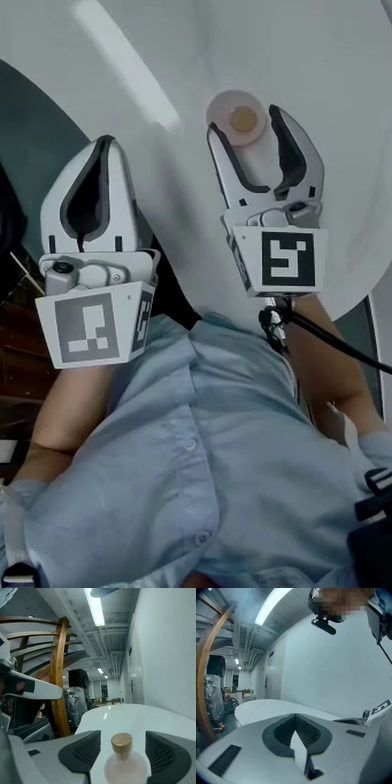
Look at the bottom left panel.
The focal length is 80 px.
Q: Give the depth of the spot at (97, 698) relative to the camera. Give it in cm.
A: 404.4cm.
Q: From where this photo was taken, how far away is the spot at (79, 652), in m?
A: 2.080m.
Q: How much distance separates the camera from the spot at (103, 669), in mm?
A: 3617mm.
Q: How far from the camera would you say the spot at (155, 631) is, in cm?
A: 43.3cm.
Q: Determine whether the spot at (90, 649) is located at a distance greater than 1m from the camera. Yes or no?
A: Yes.
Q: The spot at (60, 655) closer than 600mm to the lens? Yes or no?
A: No.
